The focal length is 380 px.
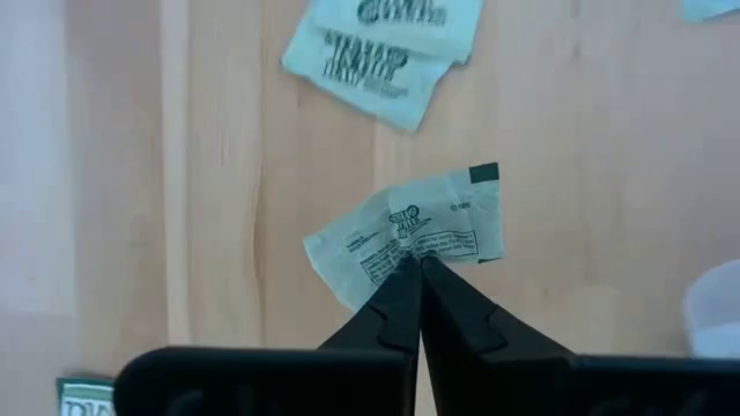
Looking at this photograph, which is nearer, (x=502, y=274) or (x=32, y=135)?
(x=502, y=274)

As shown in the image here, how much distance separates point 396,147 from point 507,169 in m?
0.04

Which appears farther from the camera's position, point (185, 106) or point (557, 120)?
point (185, 106)

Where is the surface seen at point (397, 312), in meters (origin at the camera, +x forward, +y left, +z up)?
(0.072, -0.005, -0.019)

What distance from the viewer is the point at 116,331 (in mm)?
166

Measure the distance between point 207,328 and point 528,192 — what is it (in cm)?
14.3

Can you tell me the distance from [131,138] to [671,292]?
0.22 meters

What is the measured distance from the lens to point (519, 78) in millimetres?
138

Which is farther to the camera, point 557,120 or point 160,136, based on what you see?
point 160,136

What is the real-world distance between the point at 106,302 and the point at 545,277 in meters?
0.19

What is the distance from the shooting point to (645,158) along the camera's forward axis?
0.13 m

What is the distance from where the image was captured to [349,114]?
0.15 m

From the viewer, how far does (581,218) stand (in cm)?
13.7

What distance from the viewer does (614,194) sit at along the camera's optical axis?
0.14m

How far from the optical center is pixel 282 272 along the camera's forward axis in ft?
0.50

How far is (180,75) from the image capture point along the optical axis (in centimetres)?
15.6

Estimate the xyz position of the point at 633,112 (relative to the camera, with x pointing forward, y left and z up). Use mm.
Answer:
(133, -93, 36)

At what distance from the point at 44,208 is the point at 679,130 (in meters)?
0.26

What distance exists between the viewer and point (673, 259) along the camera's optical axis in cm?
13.3

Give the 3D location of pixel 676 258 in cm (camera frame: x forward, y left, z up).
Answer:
(13.3, -10.9, -1.7)

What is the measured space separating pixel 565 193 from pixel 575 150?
0.052 ft
